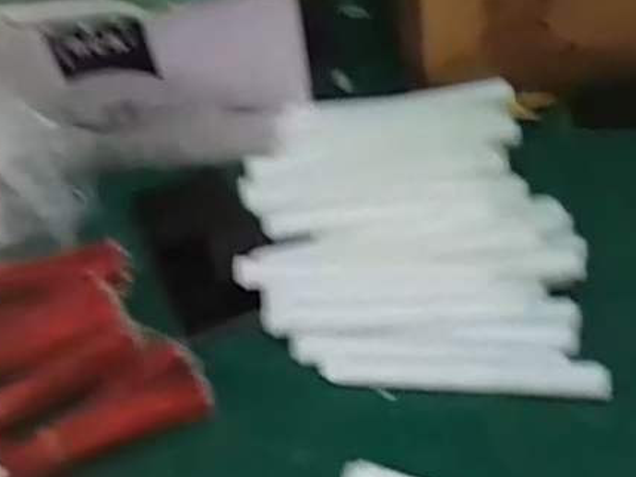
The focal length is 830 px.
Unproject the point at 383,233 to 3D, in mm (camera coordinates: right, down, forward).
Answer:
(39, -3, 520)

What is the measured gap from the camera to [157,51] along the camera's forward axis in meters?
0.564

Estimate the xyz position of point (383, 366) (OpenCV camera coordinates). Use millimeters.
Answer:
(38, 75, 492)

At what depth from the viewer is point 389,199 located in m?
0.524

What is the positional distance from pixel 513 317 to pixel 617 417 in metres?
0.078

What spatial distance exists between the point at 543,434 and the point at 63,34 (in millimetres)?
389

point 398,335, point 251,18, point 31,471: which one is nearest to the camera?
point 31,471

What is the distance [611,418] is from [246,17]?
33.1 cm

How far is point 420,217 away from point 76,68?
0.258m

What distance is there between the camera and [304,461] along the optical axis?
1.449 feet

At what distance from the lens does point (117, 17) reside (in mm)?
545

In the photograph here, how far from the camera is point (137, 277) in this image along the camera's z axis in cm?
55.6

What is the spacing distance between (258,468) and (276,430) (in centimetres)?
2.4

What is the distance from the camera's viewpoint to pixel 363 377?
0.489 m

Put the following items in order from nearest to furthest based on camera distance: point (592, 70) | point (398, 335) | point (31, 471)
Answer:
point (31, 471)
point (398, 335)
point (592, 70)

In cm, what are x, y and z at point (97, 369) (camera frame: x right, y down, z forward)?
(-13.0, 7.7, 48.0)

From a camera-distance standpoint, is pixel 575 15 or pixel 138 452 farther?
pixel 575 15

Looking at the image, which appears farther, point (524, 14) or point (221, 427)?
point (524, 14)

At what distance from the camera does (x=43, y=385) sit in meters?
0.475

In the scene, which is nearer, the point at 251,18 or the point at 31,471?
the point at 31,471

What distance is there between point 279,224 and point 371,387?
0.404ft

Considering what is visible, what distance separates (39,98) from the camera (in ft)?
1.914

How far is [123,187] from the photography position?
0.635 m
